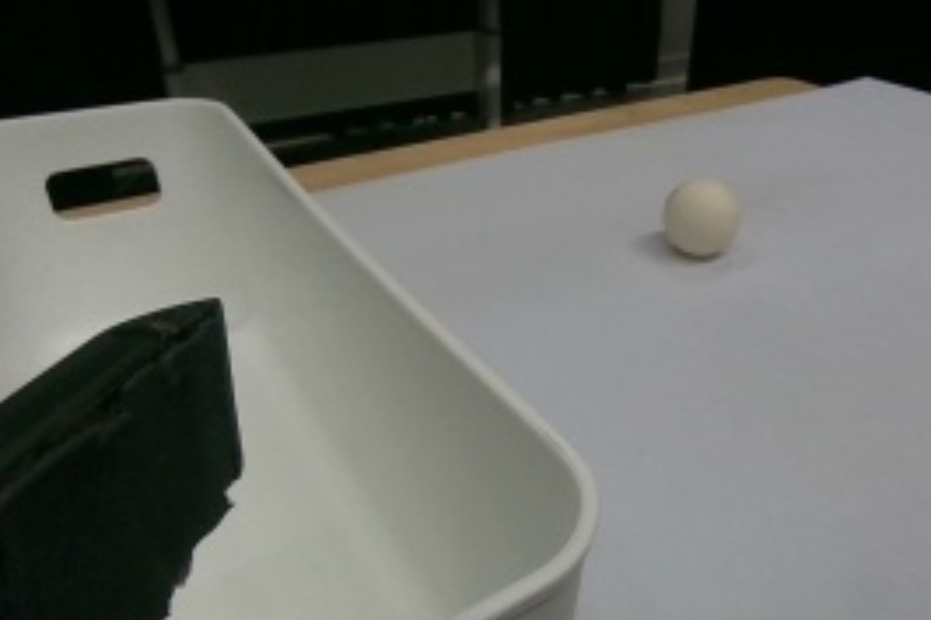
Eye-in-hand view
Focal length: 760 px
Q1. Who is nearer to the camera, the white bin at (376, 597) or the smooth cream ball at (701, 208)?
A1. the white bin

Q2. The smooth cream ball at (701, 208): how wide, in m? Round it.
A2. 0.04 m

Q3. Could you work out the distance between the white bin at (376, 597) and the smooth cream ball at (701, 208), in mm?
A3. 251 mm

